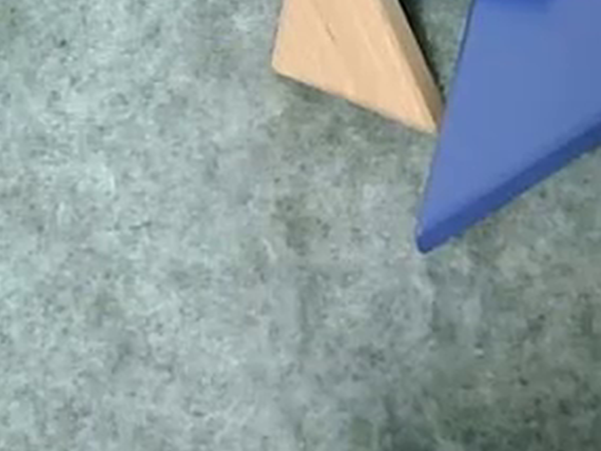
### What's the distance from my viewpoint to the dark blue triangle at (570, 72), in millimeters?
Maybe 139 millimeters.

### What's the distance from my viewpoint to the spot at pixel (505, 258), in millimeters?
Maybe 137 millimeters.

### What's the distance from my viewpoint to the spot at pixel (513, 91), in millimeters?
Maybe 142 millimeters.

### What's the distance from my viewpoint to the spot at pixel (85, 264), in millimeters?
Maybe 159 millimeters.

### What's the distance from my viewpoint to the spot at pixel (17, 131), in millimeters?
Maybe 173 millimeters.

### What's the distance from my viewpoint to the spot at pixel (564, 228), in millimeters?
Maybe 136 millimeters.

